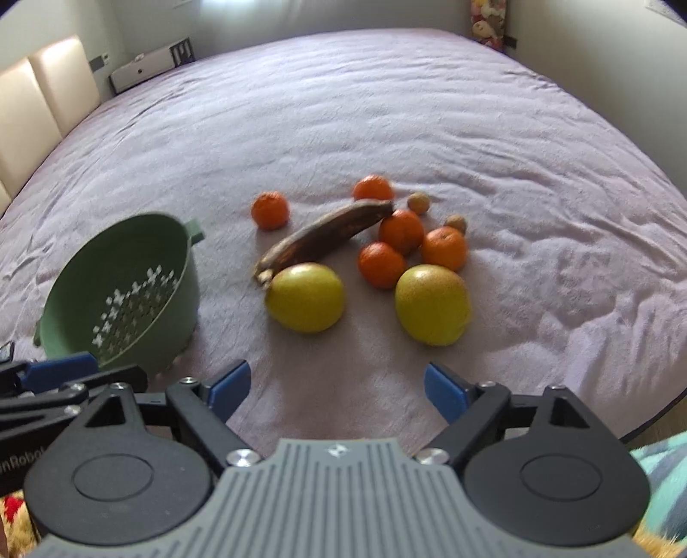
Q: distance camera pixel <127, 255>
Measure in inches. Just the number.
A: 13.0
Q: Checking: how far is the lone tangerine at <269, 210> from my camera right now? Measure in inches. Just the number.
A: 14.2
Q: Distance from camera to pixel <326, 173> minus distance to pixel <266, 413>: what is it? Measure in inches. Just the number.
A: 6.9
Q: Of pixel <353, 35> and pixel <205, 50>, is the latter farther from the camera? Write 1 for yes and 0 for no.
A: 1
